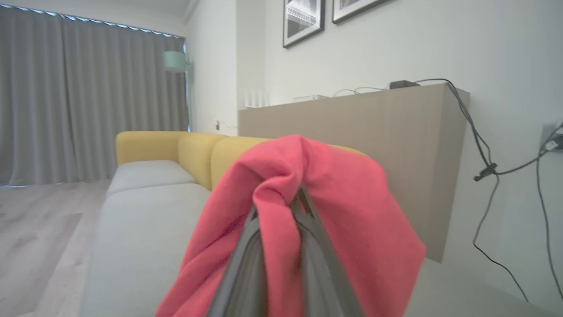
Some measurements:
depth from camera for the point at column 70, row 241
[m] 1.30 meters
Is the gap between the camera and the beige panel at column 352, row 131 smaller than 0.64 meters? (Y/N) N
the point at column 66, row 191 vs the point at column 473, row 217, which is further away the point at column 66, row 191
camera to the point at column 107, row 156 longer than camera to the point at column 284, row 24? (Y/N) Y
how much further back is the point at column 146, row 153 compared to the point at column 63, row 206
[m] 0.51 meters
What distance is there between the point at column 107, row 156 and the beige panel at column 352, row 131, in m? 3.28 meters
